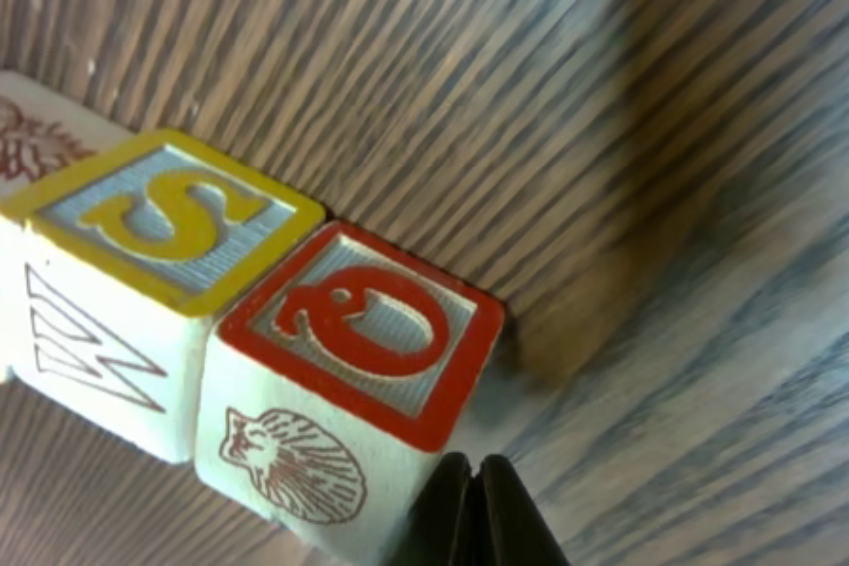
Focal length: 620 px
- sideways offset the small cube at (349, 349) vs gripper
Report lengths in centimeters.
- left 1.5 cm
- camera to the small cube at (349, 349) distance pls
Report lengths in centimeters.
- approx. 7.8 cm
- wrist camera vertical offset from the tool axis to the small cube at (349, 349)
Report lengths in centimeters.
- up 2.9 cm
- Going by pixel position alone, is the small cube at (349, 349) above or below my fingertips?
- above
